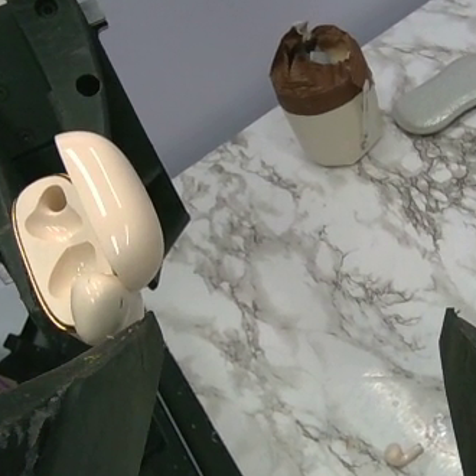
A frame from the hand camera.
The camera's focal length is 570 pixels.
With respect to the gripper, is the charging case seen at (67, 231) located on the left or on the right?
left
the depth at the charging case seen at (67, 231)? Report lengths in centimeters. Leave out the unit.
17
